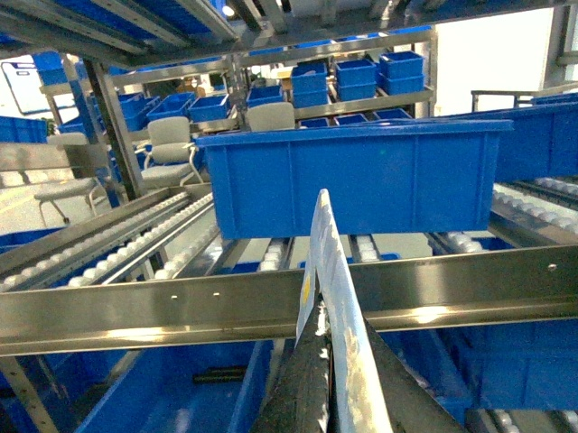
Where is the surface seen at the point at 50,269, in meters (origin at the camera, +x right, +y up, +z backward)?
(-0.503, -0.091, -0.738)

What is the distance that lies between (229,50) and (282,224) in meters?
0.813

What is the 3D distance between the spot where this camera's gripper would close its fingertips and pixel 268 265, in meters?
0.462

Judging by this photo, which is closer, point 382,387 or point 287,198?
point 382,387

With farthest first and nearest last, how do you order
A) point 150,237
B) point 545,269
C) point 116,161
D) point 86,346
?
point 116,161 > point 150,237 > point 86,346 > point 545,269

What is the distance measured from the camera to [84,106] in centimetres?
115.4

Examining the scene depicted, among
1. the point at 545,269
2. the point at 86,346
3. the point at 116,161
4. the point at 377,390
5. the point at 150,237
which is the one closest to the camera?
the point at 377,390

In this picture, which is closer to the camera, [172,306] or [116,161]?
[172,306]

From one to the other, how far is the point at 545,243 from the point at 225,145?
488 mm

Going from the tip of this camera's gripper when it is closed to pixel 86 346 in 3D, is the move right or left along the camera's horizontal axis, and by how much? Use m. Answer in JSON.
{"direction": "left", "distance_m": 0.322}

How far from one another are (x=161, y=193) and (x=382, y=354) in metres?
1.334

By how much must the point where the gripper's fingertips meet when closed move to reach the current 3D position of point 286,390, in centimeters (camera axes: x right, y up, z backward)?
(-1.1, -0.7, 3.5)

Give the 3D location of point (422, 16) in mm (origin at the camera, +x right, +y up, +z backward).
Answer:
(389, 650, -1126)

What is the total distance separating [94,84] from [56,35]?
0.694 ft

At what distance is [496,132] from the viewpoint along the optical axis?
54.5 centimetres

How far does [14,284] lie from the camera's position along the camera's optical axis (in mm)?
655

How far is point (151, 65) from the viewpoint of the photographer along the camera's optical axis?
116.9 centimetres

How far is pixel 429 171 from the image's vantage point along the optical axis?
568mm

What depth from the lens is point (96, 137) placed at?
1185mm

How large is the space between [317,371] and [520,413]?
1086 mm

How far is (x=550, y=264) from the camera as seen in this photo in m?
0.454

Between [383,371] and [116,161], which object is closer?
[383,371]

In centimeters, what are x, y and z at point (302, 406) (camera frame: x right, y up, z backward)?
(0.1, -3.1, -6.2)

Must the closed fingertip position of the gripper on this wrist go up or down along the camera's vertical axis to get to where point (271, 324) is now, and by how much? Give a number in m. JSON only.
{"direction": "down", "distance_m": 0.115}

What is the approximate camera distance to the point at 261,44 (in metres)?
1.152

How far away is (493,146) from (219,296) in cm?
46.0

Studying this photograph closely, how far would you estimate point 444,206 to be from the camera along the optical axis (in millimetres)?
586
